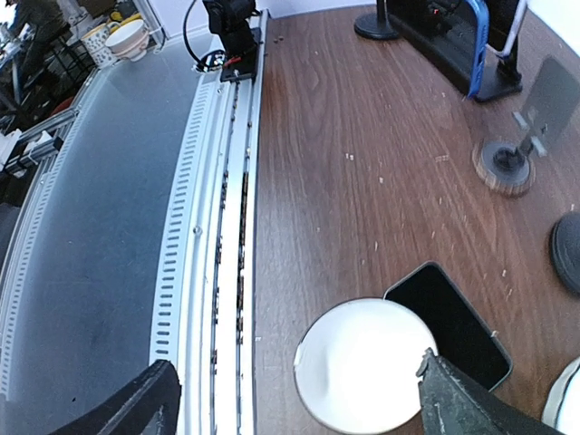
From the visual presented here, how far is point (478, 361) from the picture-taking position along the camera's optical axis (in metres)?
0.235

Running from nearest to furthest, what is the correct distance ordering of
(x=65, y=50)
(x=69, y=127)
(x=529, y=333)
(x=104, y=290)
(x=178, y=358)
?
1. (x=529, y=333)
2. (x=178, y=358)
3. (x=104, y=290)
4. (x=69, y=127)
5. (x=65, y=50)

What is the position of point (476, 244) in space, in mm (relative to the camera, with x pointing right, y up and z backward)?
(200, -32, -298)

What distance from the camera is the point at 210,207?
1.280ft

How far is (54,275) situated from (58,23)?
336.6 centimetres

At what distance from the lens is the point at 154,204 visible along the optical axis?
41.2cm

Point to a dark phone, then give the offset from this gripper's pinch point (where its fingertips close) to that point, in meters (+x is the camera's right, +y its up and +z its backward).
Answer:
(453, 322), offset (0.154, -0.050, -0.169)

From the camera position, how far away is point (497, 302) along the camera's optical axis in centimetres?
26.3

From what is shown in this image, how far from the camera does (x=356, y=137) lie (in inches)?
15.74

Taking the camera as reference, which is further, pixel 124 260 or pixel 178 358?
pixel 124 260

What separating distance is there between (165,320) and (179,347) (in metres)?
0.039

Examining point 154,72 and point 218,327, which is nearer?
point 218,327

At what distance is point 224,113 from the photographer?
47.5 centimetres

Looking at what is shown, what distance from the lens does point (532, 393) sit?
208 mm

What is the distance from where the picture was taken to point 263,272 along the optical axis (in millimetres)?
335

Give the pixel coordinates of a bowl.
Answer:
[362, 362]

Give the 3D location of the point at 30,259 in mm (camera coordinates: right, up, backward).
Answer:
(-495, -83, -425)

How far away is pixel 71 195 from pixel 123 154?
0.135 metres

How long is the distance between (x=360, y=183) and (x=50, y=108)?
367.6cm
